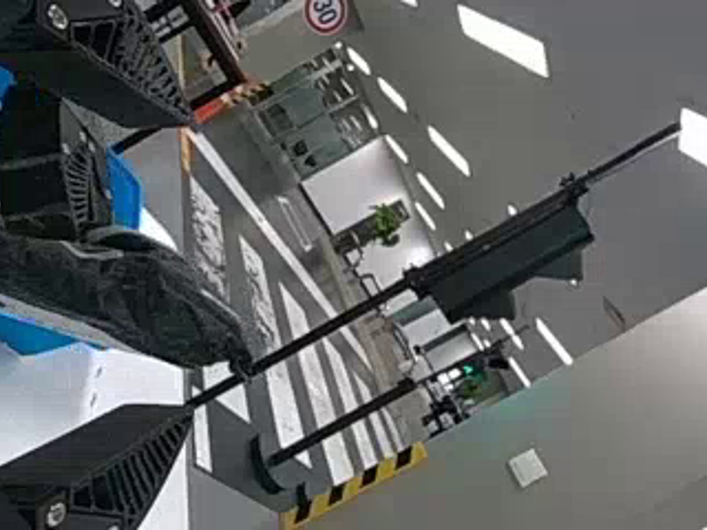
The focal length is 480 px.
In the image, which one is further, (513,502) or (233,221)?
(233,221)

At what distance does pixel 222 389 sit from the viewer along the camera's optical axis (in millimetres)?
2057

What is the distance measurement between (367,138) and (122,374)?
9005mm

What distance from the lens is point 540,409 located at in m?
2.190

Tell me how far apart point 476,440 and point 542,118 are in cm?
284.2

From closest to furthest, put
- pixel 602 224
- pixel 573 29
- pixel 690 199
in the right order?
pixel 690 199 → pixel 573 29 → pixel 602 224

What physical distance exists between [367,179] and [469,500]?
24.815 ft

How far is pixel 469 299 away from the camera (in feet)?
6.490

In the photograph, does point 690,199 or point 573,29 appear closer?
point 690,199

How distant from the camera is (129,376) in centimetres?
54.2

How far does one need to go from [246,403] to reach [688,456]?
2126 millimetres

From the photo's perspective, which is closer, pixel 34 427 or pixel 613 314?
pixel 34 427

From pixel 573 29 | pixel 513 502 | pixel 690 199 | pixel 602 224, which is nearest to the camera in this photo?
pixel 513 502

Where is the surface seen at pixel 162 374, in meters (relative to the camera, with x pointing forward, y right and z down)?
(0.605, -0.238, 0.136)

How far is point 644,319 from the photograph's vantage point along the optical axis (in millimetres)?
3955

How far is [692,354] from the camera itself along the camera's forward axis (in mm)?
2053

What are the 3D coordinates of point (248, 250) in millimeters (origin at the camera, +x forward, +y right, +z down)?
(4503, -972, -135)

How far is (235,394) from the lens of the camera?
2.659 metres

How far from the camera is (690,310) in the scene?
218.2 cm

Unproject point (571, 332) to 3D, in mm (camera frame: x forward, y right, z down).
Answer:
(6022, 2782, 861)

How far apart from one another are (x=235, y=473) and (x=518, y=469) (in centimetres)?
127.5

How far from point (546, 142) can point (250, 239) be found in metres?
2.915

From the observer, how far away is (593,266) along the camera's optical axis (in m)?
4.413
